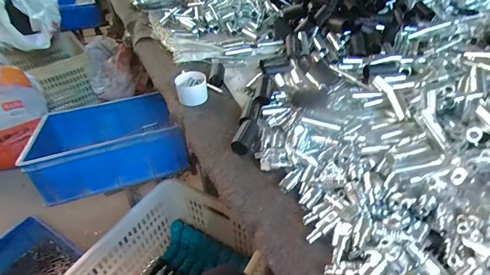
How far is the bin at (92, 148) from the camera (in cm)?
89.5
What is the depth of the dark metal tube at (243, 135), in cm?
57.0
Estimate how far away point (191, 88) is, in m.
0.68
